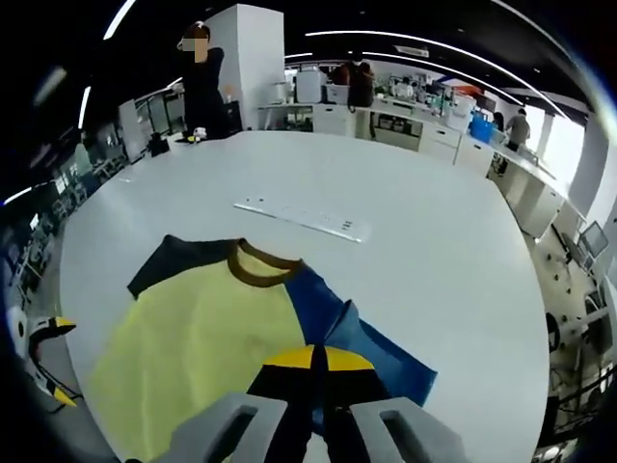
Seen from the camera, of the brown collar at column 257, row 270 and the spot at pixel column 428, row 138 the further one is the spot at pixel column 428, row 138.
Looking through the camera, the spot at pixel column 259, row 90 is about 2.070 m away.
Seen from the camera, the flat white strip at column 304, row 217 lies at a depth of 0.390 m.
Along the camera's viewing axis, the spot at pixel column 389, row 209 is 0.403 m out.
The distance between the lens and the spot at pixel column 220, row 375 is 0.180 m.
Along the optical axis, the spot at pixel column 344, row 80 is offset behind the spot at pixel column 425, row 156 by 0.914 m.
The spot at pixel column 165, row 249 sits 0.326 m from the camera.
